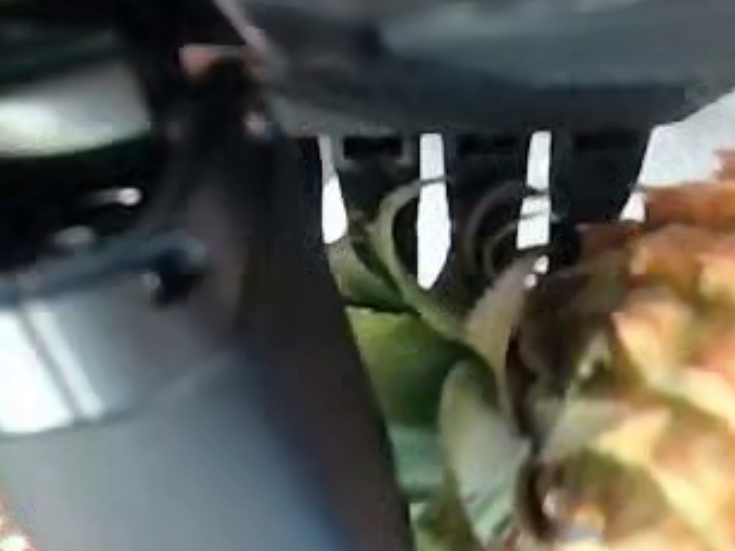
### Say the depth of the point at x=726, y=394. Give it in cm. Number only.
10.3

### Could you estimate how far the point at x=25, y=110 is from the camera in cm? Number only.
5.4

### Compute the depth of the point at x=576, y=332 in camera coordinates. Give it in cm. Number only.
11.1

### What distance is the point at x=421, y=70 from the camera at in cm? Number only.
5.9

